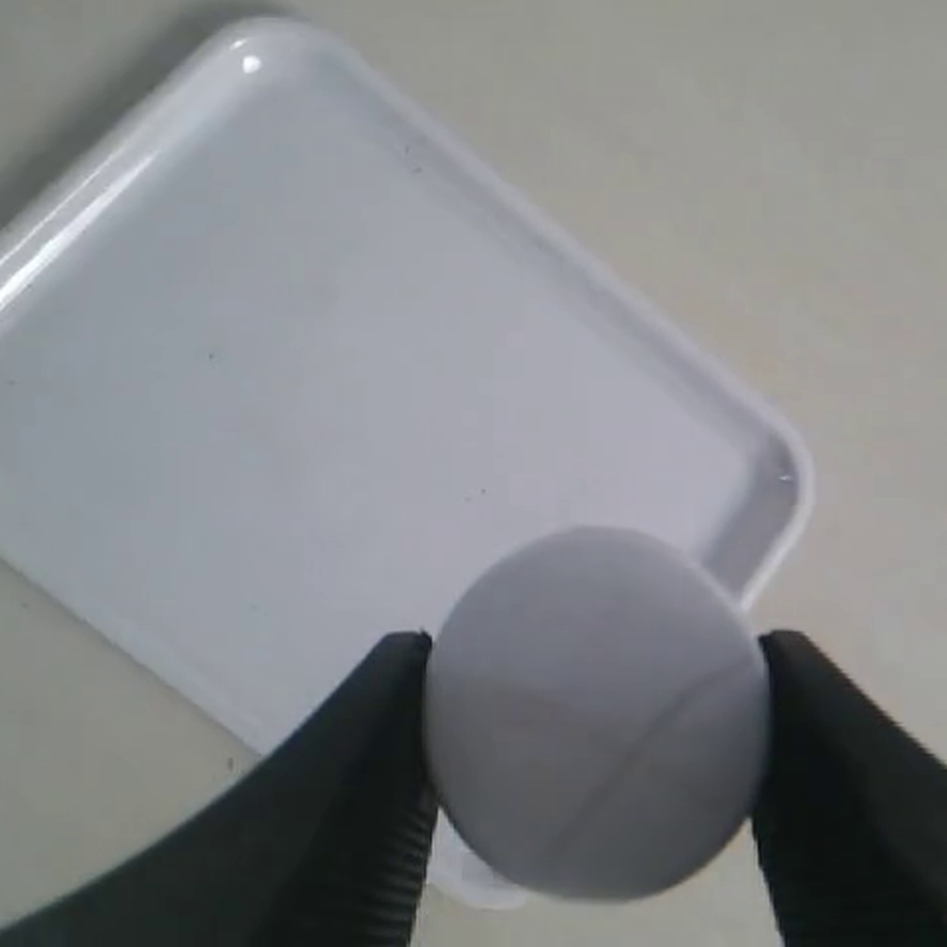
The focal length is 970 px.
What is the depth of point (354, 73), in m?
0.34
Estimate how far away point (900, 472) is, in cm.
37.6
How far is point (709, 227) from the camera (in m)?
0.37
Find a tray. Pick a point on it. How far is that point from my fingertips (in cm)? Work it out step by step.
Where the fingertips would meet: at (598, 707), depth ≈ 12.0 cm
Tray: at (287, 369), depth ≈ 32.5 cm
Ahead = object depth - fingertip depth = 32.5 - 12.0 = 20.5 cm
Right of the fingertips ≈ -10.1 cm
Down from the fingertips ≈ -5.5 cm
Straight-line distance = √(ahead² + right² + down²) = √(20.5² + (-10.1)² + (-5.5)²) = 23.5 cm
